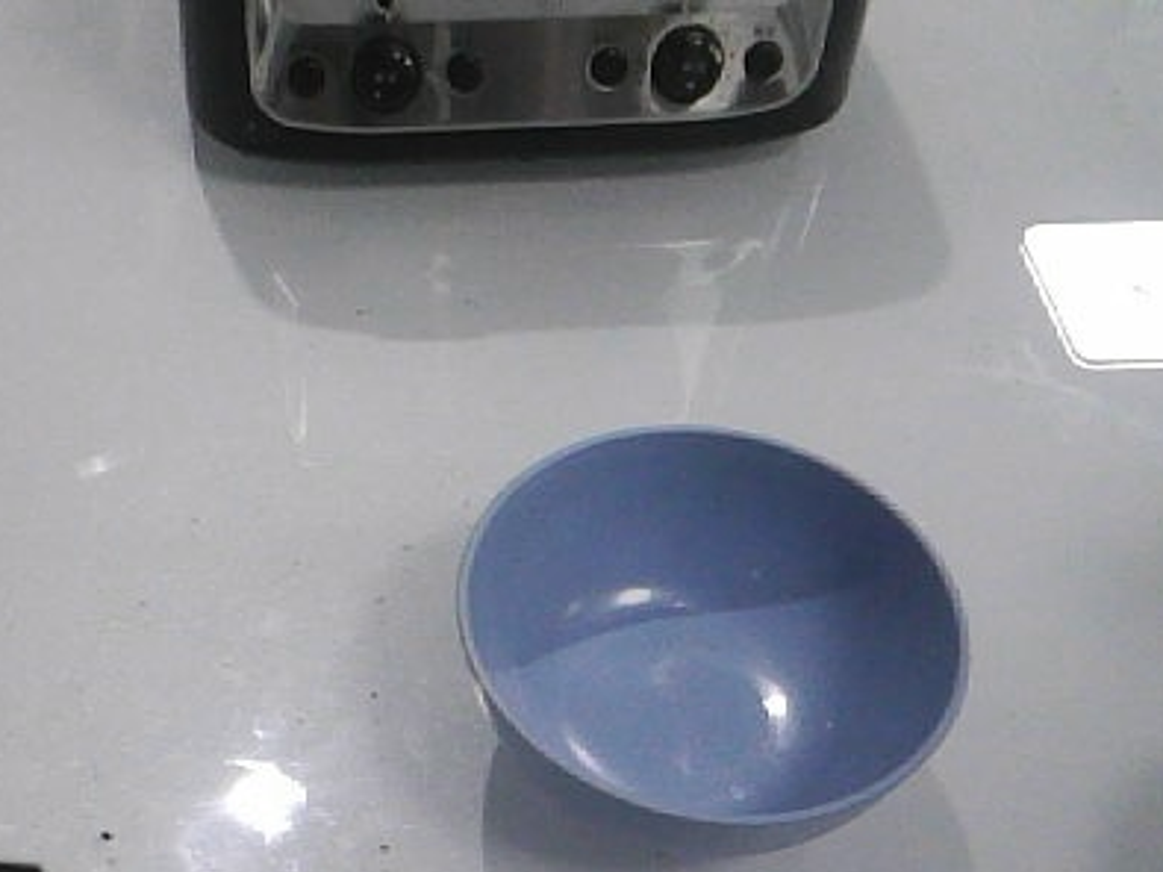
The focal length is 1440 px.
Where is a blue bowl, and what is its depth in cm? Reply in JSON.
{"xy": [708, 620], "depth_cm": 44.4}
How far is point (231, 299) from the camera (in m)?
0.547
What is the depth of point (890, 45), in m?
0.651
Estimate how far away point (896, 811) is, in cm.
41.5
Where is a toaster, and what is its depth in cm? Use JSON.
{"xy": [290, 75], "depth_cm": 55.2}
